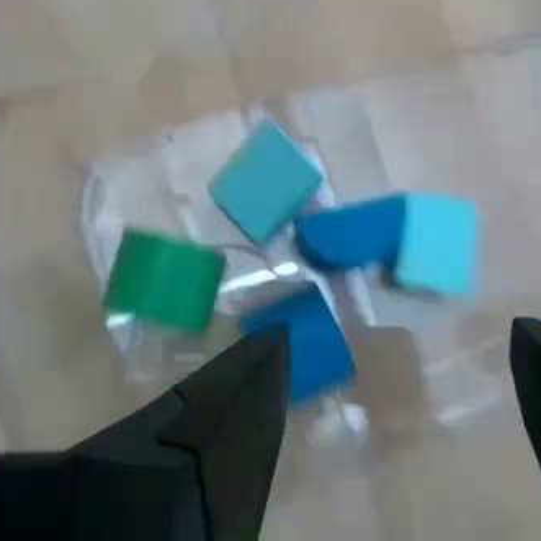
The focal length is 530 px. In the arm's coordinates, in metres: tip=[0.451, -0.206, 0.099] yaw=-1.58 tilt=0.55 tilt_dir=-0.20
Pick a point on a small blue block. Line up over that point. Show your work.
Small blue block: at (321, 355)
Spot straight below the gripper: (352, 344)
Gap right in the picture ≈ -0.011 m
Gap up in the picture ≈ -0.004 m
Picture right, in the arm's axes = (cos(yaw), sin(yaw)) = (cos(-1.58), sin(-1.58)) = (-0.009, -1.000)
Picture up, in the arm's axes = (-sin(yaw), cos(yaw)) = (1.000, -0.009)
Move = gap right × picture right + gap up × picture up = -0.011 × (-0.009, -1.000) + (-0.004) × (1.000, -0.009) = (-0.004, 0.011) m
Target = tip + move = (0.451, -0.206) + (-0.004, 0.011) = (0.447, -0.195) m
Length of the move = √((-0.004)² + 0.011²) = 0.012 m
Lined up before the move (within 0.02 m)? 0.012 < 0.02, so yes
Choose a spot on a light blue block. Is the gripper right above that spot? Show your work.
Light blue block: at (267, 182)
Spot straight below the gripper: (352, 344)
Gap right in the picture ≈ -0.032 m
Gap up in the picture ≈ 0.057 m
Picture right, in the arm's axes = (cos(yaw), sin(yaw)) = (cos(-1.58), sin(-1.58)) = (-0.009, -1.000)
Picture up, in the arm's axes = (-sin(yaw), cos(yaw)) = (1.000, -0.009)
Move = gap right × picture right + gap up × picture up = -0.032 × (-0.009, -1.000) + 0.057 × (1.000, -0.009) = (0.057, 0.031) m
Target = tip + move = (0.451, -0.206) + (0.057, 0.031) = (0.508, -0.175) m
Length of the move = √(0.057² + 0.031²) = 0.065 m
Lined up (within 0.02 m)? 0.065 ≥ 0.02, so no
